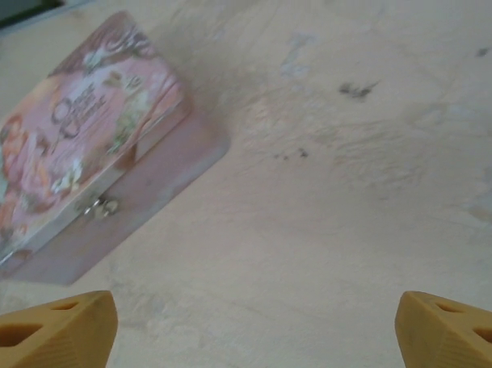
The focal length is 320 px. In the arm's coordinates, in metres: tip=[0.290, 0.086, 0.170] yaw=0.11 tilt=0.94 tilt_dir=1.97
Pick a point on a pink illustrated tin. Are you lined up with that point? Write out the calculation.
Pink illustrated tin: pixel (107, 139)
Going straight down, the gripper lands at: (337, 321)
Offset right in the picture ≈ -0.162 m
Offset up in the picture ≈ 0.141 m
Picture right, in the arm's axes = (cos(yaw), sin(yaw)) = (cos(0.11), sin(0.11)) = (0.994, 0.110)
Picture up, in the arm's axes = (-sin(yaw), cos(yaw)) = (-0.110, 0.994)
Move = offset right × picture right + offset up × picture up = -0.162 × (0.994, 0.110) + 0.141 × (-0.110, 0.994) = (-0.177, 0.122) m
Goal = tip + move = (0.290, 0.086) + (-0.177, 0.122) = (0.113, 0.208) m
Length of the move = √((-0.177)² + 0.122²) = 0.215 m
Lined up (within 0.02 m)? 0.215 ≥ 0.02, so no
